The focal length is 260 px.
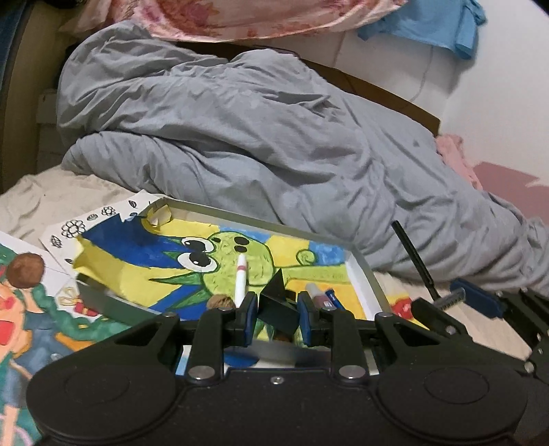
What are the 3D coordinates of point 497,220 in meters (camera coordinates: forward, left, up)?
(0.425, -0.497, 0.038)

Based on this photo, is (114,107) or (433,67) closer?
(114,107)

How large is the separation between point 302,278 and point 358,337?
0.960 ft

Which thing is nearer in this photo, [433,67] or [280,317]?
[280,317]

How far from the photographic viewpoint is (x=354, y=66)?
3.506 feet

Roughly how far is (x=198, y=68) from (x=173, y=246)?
0.529 m

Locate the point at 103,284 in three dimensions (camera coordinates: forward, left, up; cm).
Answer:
(19.5, 16.2, -4.4)

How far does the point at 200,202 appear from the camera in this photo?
440 millimetres

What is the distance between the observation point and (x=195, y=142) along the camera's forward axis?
18.39 inches

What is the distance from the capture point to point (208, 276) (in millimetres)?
314

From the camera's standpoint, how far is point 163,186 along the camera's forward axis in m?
0.459

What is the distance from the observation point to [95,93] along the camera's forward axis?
452mm

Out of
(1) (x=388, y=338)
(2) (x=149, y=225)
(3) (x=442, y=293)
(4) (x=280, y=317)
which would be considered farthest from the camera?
(3) (x=442, y=293)

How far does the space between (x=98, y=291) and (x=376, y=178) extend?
0.512 meters

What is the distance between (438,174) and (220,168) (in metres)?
0.472

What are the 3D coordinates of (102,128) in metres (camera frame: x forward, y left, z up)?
(0.474, 0.424, 0.263)

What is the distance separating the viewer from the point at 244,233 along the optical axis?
0.429 meters

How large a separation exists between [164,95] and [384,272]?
22.91 inches

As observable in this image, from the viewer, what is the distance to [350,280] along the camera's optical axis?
397 mm

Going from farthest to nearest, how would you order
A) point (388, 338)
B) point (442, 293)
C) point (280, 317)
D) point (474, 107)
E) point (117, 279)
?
point (474, 107)
point (442, 293)
point (117, 279)
point (280, 317)
point (388, 338)

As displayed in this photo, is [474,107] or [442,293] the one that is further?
[474,107]

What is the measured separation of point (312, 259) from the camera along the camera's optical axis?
0.419 meters

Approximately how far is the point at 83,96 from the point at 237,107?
1.426ft
